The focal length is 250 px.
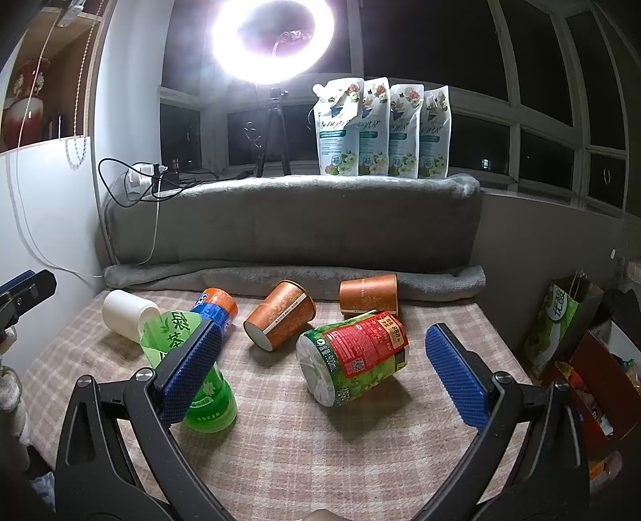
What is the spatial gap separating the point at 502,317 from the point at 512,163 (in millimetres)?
995

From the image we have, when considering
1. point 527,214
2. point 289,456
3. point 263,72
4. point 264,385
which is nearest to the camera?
point 289,456

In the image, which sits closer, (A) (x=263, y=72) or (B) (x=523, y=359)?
(A) (x=263, y=72)

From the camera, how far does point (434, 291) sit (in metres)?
0.373

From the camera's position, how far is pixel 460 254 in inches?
16.22

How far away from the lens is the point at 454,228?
1.292 feet

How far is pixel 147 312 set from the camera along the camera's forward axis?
0.943ft

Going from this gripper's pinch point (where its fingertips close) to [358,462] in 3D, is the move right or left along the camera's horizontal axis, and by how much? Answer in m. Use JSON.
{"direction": "right", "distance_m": 0.031}

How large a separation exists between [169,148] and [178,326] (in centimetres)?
90.8

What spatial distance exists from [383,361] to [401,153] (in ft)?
1.368

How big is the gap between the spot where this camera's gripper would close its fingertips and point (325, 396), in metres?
0.122

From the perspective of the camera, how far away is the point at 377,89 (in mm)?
424

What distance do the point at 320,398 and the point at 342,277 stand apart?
8.55 inches

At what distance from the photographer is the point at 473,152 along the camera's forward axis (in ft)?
3.324

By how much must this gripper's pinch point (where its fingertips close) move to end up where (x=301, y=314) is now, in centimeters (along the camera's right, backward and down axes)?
(-2.9, -18.8, 4.2)

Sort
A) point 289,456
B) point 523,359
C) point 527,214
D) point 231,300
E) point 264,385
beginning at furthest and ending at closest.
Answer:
point 523,359, point 527,214, point 231,300, point 264,385, point 289,456

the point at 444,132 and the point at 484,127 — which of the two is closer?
the point at 444,132

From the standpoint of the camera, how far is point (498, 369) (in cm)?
23.1

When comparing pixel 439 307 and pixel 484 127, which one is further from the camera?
pixel 484 127

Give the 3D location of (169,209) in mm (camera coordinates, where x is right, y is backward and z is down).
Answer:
(-303, -420, -89)

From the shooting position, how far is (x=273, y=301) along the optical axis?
312mm

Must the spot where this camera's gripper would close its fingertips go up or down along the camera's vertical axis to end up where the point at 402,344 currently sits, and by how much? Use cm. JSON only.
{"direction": "down", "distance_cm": 5.4}

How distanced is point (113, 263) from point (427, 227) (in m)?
0.761

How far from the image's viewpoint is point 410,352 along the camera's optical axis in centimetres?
29.0

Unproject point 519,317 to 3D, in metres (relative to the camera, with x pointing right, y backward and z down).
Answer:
(0.491, -0.457, 0.158)

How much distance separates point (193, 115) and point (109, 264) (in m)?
0.788

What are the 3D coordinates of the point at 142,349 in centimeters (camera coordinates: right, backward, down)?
(-27.1, -27.9, 14.4)
